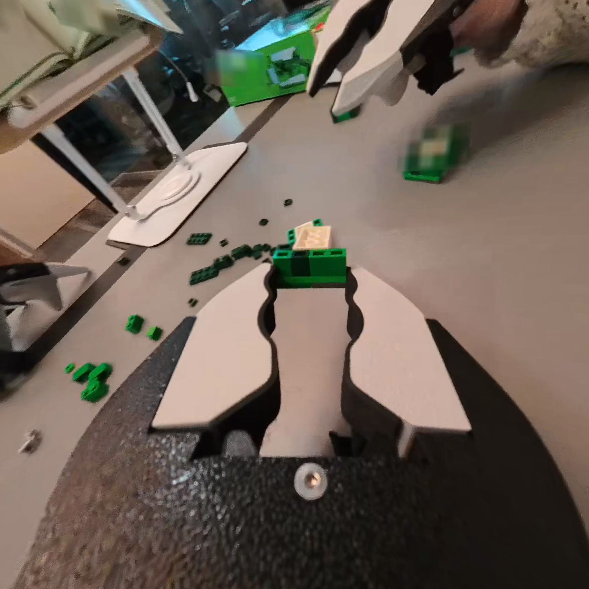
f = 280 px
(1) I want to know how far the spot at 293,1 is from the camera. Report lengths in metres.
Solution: I'd estimate 1.076 m.
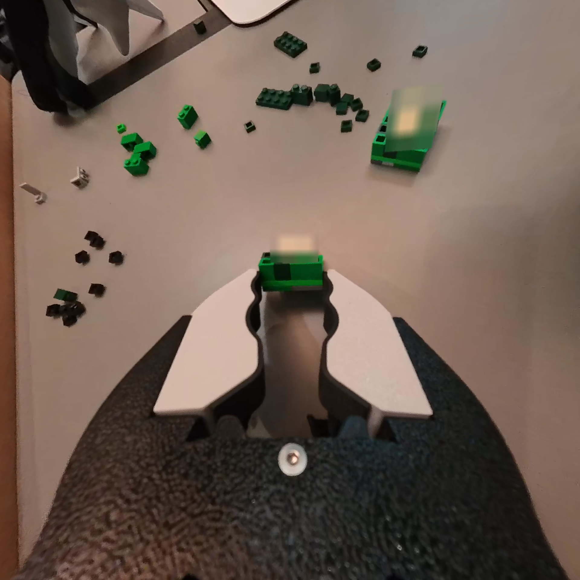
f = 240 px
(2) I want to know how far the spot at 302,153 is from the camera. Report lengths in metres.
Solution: I'd estimate 0.183 m.
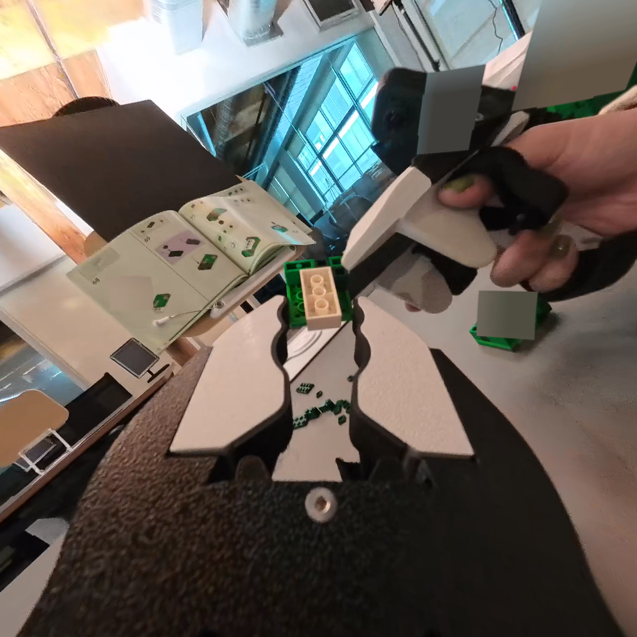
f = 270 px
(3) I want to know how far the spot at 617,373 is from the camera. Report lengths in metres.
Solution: I'd estimate 0.146 m.
